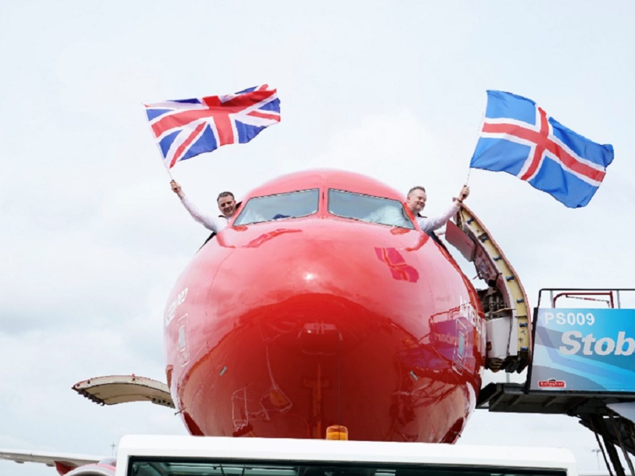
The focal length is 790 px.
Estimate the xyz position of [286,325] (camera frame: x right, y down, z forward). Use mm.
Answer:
(-239, 668, 6029)

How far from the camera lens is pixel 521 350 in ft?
31.7

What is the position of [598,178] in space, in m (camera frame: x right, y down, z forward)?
(4.29, -0.91, 12.04)

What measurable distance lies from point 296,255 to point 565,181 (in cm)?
656

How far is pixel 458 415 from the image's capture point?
7.28 meters

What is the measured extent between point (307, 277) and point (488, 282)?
559cm

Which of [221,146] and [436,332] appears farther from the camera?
[221,146]

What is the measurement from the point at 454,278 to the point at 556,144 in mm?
4811

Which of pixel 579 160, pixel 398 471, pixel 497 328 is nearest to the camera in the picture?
pixel 398 471

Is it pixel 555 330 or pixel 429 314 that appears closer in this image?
pixel 429 314

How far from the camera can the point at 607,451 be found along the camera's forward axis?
15058 millimetres

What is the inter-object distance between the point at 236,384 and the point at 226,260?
120 cm

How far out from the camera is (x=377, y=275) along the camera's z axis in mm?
6324

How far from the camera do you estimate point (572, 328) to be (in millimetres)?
12532

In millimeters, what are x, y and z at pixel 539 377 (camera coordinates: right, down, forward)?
(3417, 2157, 12162)

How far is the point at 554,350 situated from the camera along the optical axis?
40.7ft

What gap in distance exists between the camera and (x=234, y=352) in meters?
6.24

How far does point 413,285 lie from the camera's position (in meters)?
6.54

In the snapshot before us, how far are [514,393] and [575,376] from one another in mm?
968

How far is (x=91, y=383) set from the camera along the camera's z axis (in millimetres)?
12588

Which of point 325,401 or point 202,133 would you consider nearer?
point 325,401

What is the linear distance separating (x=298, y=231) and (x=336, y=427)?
2.61 metres

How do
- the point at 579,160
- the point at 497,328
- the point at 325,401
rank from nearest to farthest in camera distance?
1. the point at 325,401
2. the point at 497,328
3. the point at 579,160
